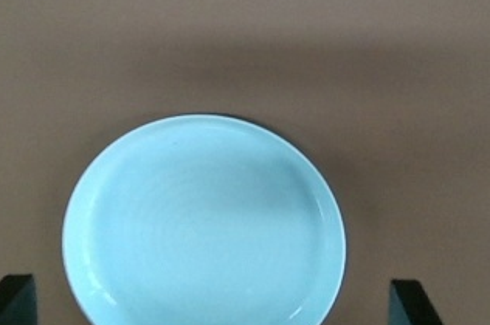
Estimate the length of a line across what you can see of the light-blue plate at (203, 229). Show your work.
Real size ≈ 18.3 cm
Edge pixels: (62, 246), (345, 246)
Size in pixels = 345 − 62 = 283 px
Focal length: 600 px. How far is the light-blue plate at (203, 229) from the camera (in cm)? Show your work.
Depth = focal length × real size / size in pixels = 600 × 18.3 / 283 = 38.8 cm
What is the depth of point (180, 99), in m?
0.39
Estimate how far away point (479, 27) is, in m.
0.37
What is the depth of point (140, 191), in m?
0.39
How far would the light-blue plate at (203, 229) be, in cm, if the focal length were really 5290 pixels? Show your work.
Depth = focal length × real size / size in pixels = 5290 × 18.3 / 283 = 342.1 cm
